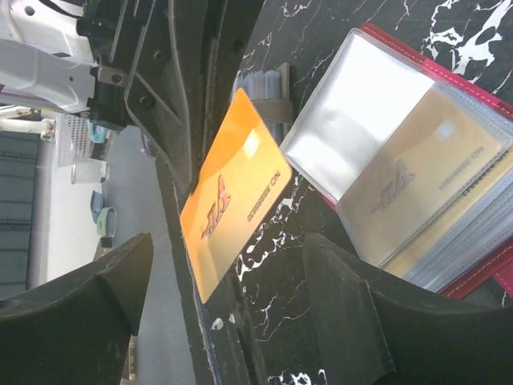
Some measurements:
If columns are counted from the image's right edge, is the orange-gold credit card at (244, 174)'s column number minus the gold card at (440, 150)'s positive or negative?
positive
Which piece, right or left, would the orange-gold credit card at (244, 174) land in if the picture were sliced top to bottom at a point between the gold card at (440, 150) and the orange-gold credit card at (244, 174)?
left
